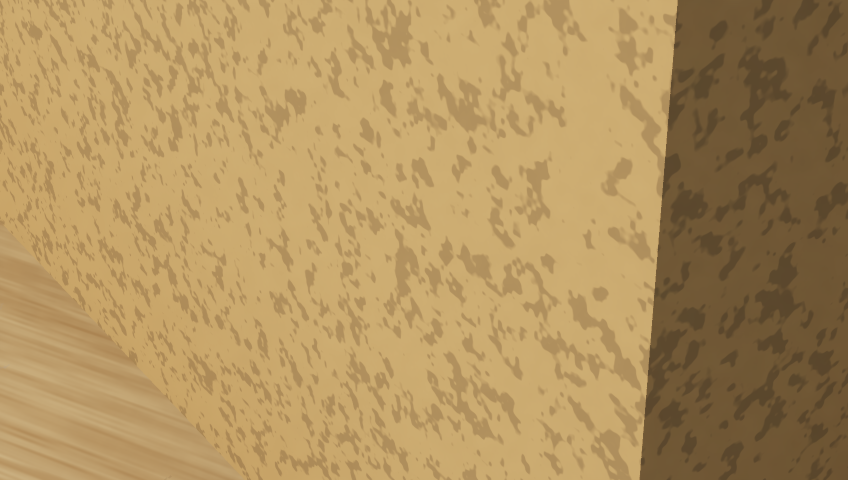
Query: Guess how far pixel (x=63, y=252) is from the lens.
Result: Pixel (x=63, y=252) sits about 14.6 in away.
Query: I'd like the distance from the camera to pixel (x=333, y=32).
Result: It's roughly 9.1 in from the lens.
Query: Could you figure out which of pixel (x=801, y=330) and pixel (x=702, y=42) is farther away?
Result: Pixel (x=801, y=330).
Query: What's the distance to pixel (x=690, y=16) from the camera position?
Result: I'd say 6.7 in.
Query: How far off is pixel (x=469, y=418) from whoever took this picture?
Result: Somewhere near 9.4 in.
Query: Estimate the distance that separates pixel (x=469, y=418) and pixel (x=63, y=252).
Result: Straight line: 6.3 in.
